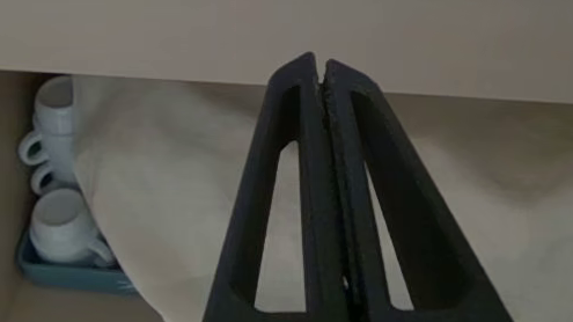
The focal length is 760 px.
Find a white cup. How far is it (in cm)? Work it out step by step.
Location: (66, 238)
Edges: (44, 194), (80, 264)
Span in the image = √((80 − 44)² + (264 − 194)²) = 79 px
Real span ≈ 8.1 cm
Distance = focal length × real span / span in the image = 760 × 8.1 / 79 = 77.9 cm
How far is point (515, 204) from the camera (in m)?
0.639
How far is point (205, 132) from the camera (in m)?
0.706
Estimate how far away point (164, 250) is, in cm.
71.2
